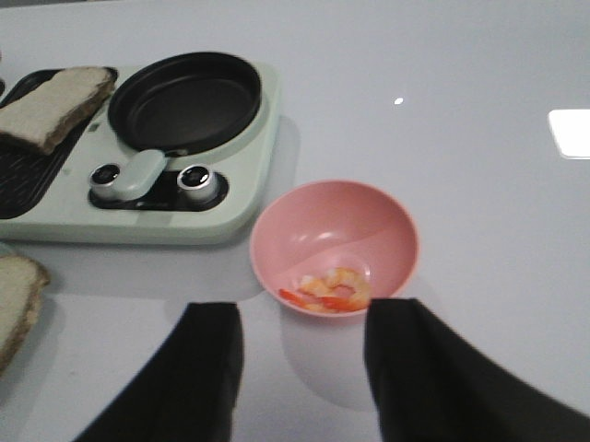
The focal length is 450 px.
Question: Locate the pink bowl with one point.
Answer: [336, 235]

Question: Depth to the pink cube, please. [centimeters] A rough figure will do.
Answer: No pink cube in this image.

